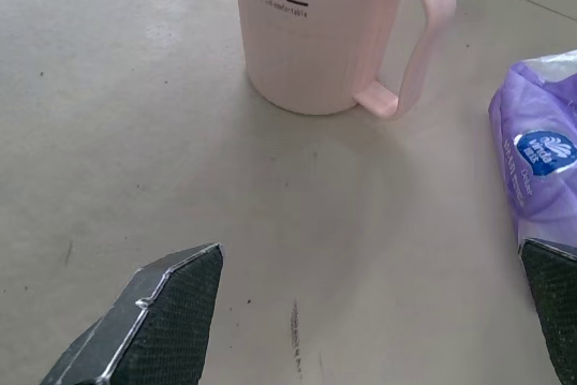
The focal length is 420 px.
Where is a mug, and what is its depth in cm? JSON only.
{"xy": [316, 10], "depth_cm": 16.1}
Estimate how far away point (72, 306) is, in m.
0.161
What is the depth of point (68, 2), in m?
0.237
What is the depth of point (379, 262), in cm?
18.0
